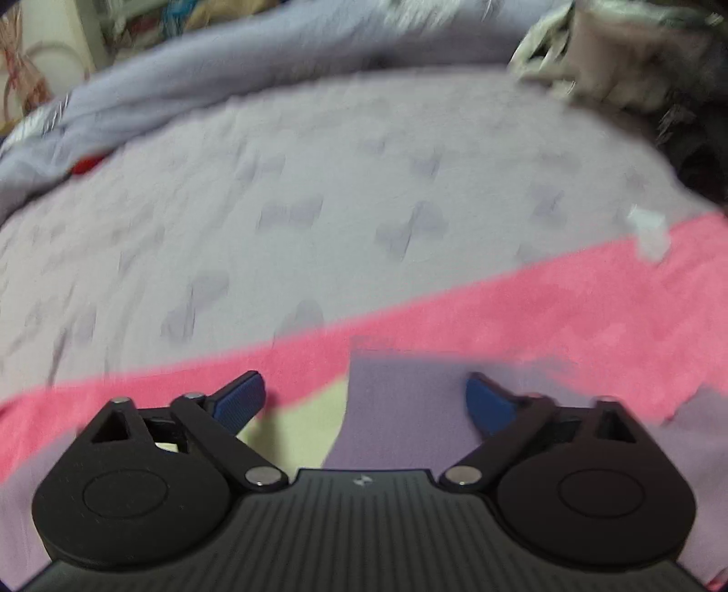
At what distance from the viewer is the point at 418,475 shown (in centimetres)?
6.1

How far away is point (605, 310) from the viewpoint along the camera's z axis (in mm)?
174

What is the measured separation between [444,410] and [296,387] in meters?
0.070

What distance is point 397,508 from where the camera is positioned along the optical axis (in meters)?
0.052

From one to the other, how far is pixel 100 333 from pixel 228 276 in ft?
0.369

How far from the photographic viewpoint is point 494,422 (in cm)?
10.7

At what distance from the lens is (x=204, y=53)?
426 mm

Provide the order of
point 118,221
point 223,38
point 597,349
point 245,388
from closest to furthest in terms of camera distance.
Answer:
point 245,388 < point 597,349 < point 118,221 < point 223,38

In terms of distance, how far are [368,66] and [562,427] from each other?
0.653 meters

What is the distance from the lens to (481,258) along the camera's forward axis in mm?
211

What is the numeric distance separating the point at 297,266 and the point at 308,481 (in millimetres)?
172

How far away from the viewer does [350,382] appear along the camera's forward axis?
15.2cm

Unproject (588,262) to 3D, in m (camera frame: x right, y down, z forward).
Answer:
(0.154, -0.023, 0.200)

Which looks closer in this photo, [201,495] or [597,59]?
[201,495]

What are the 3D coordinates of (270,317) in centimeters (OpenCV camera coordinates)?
(-5.5, 1.2, 19.2)

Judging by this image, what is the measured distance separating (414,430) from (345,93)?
48.1cm

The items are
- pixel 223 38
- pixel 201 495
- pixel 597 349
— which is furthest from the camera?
pixel 223 38

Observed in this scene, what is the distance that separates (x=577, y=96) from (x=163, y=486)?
67.8 centimetres

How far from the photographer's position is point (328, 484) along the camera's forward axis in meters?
0.058

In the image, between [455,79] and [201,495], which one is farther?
[455,79]

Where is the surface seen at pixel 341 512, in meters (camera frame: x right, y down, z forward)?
(-0.004, 0.038, 0.051)

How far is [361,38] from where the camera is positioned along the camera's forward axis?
0.475m

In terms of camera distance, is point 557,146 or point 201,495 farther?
point 557,146
